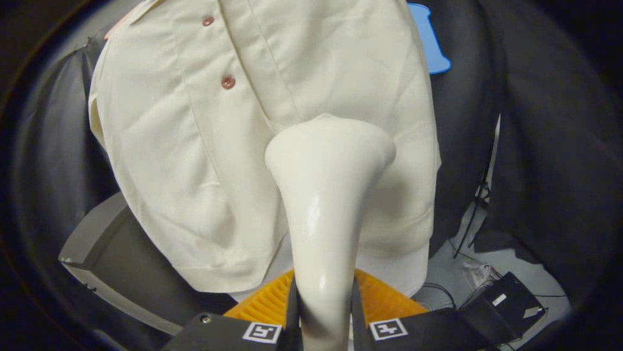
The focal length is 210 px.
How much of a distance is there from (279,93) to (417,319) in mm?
198

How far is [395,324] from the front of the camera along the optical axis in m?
0.056

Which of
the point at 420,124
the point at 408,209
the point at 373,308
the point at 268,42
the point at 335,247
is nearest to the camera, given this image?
the point at 373,308

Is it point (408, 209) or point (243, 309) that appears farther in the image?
point (408, 209)

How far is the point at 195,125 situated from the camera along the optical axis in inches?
6.84

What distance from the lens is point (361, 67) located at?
0.518ft

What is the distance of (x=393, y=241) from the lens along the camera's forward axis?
0.752 ft

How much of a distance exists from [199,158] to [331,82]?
14.9cm

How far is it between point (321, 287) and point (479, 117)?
0.705 meters

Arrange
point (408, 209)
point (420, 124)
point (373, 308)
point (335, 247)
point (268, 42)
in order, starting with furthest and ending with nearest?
point (408, 209) > point (420, 124) > point (268, 42) > point (335, 247) > point (373, 308)

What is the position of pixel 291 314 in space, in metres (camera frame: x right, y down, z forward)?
(-0.011, 0.077, 0.080)

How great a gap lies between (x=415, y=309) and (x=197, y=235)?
0.785ft

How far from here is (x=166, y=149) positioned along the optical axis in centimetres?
18.2

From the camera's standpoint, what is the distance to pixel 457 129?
0.505m

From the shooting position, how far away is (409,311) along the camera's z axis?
7.2 cm

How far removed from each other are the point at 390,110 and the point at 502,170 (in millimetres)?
846

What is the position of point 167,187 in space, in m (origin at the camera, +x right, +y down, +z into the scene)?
(-0.165, 0.014, 0.196)

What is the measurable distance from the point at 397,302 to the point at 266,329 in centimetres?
6.8

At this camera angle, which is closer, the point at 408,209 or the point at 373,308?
the point at 373,308

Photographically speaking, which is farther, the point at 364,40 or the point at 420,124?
the point at 420,124

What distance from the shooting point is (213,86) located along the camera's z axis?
0.158 m

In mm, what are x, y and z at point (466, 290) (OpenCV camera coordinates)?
(854, 727, 736)

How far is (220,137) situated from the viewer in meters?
0.177
